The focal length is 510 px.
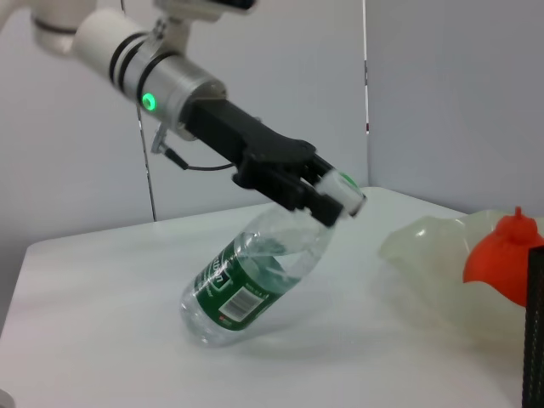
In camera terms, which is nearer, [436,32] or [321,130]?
[436,32]

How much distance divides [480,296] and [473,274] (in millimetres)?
100

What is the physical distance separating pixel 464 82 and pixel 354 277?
346mm

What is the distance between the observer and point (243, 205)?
0.887 metres

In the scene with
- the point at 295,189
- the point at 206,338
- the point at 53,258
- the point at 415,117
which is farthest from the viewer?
the point at 415,117

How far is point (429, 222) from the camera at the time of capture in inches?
21.26

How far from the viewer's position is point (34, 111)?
2.399ft

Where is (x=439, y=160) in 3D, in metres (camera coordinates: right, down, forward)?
(0.248, -0.069, 0.792)

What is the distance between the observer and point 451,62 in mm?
733

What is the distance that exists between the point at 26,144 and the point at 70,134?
0.198ft

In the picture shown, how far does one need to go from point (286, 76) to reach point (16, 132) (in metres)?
0.419

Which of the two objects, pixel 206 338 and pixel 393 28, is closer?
pixel 206 338

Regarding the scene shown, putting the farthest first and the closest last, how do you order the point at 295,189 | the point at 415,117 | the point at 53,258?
the point at 415,117, the point at 53,258, the point at 295,189

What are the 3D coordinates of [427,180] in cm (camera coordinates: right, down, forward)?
(24.0, -3.9, 82.6)

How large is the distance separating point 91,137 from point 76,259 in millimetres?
196

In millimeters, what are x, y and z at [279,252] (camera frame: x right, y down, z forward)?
(1, 36, 391)

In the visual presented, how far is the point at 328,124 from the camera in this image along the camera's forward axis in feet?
3.007

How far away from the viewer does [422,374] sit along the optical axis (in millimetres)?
369

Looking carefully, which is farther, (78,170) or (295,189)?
(78,170)

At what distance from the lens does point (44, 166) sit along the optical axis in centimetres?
75.3

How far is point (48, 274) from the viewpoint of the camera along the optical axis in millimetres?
631

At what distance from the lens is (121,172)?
2.620 feet

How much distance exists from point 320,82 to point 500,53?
0.314 metres
